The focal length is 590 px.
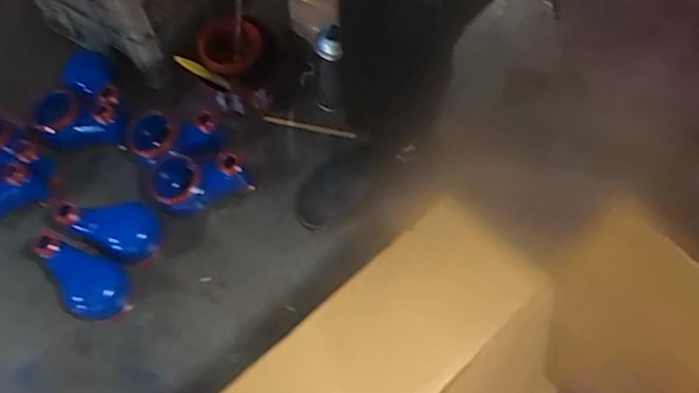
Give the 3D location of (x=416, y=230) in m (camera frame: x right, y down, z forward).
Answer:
(0.068, 0.034, 0.624)

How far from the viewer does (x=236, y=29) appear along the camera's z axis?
0.954 m

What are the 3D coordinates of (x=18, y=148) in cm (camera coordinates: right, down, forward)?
(-50.0, -7.2, 84.1)

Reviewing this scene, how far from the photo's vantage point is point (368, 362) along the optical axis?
57.4cm

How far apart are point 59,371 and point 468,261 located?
1.874ft

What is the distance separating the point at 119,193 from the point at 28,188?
148 mm

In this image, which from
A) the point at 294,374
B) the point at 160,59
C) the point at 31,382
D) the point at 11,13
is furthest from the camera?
the point at 11,13

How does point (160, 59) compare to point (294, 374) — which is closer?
point (294, 374)

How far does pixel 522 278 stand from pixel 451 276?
66mm

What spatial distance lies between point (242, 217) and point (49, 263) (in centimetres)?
28.3

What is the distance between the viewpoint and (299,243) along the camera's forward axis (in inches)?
34.63

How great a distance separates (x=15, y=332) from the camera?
31.34 inches

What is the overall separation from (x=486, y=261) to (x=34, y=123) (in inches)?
27.45

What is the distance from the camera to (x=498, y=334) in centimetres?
58.1

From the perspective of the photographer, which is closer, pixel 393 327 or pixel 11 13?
pixel 393 327

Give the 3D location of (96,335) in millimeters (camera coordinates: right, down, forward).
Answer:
(-357, 195, 817)

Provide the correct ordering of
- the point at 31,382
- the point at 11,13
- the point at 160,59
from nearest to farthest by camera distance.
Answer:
1. the point at 31,382
2. the point at 160,59
3. the point at 11,13

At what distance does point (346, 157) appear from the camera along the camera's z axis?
3.054 ft

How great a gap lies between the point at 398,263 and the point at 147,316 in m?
0.422

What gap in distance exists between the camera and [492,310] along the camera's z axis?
0.584m

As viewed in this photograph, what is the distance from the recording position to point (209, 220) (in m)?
0.911

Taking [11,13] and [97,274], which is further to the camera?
[11,13]

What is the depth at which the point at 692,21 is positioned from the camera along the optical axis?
2.608ft
